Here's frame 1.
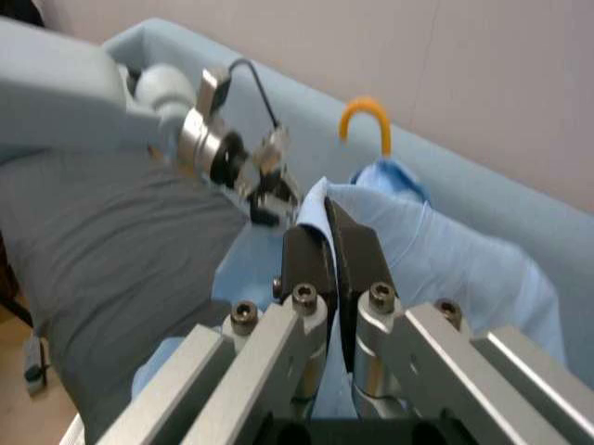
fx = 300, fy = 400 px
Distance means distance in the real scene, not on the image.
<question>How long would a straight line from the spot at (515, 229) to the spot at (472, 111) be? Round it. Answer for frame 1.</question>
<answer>23 cm</answer>
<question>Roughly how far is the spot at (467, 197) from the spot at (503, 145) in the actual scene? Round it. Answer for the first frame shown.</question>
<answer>14 cm</answer>
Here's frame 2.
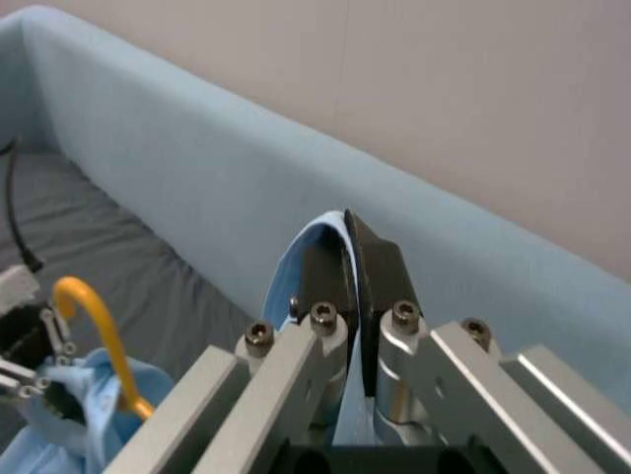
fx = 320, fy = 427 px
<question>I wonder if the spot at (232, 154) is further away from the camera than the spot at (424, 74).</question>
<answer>yes</answer>
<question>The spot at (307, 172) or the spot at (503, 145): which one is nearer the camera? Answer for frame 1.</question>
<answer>the spot at (503, 145)</answer>
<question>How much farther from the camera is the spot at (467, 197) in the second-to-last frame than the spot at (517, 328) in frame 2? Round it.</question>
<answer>12 cm</answer>
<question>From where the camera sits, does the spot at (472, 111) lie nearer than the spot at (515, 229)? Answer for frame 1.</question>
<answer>no</answer>
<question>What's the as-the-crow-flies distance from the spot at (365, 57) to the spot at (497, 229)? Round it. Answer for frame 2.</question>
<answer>36 cm</answer>
